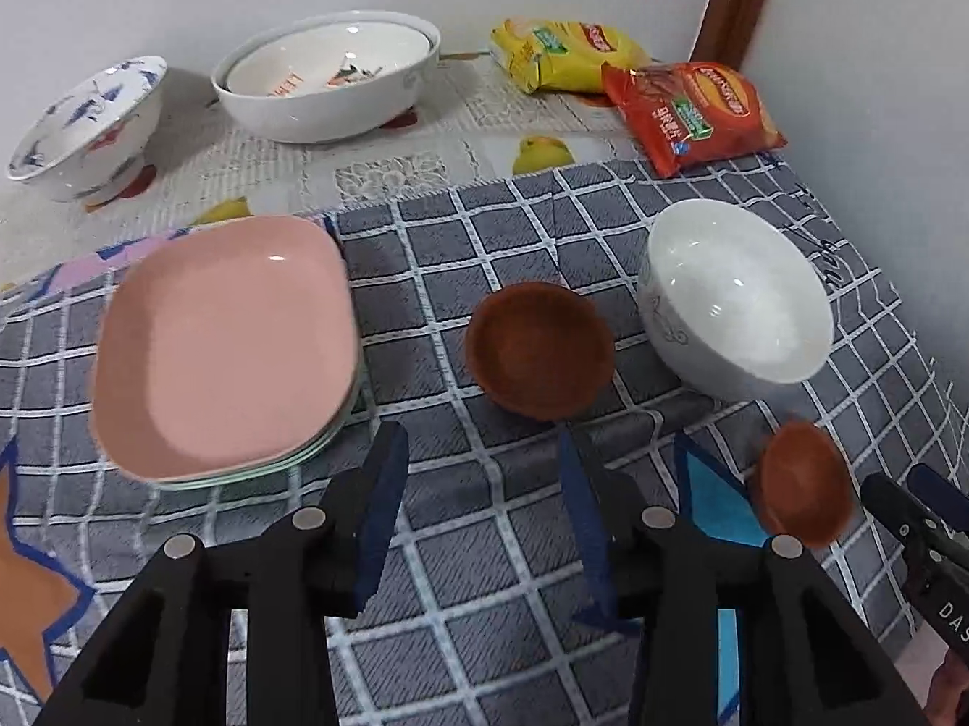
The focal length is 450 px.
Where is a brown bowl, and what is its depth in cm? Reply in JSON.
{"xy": [539, 349], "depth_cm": 22.1}
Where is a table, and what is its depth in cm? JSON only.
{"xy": [490, 637], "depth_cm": 15.5}
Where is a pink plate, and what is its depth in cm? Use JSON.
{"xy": [224, 336], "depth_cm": 20.8}
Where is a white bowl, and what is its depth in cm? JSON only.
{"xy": [736, 302], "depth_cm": 24.3}
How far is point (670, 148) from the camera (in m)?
0.311
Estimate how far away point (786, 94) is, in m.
0.448
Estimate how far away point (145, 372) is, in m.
0.188
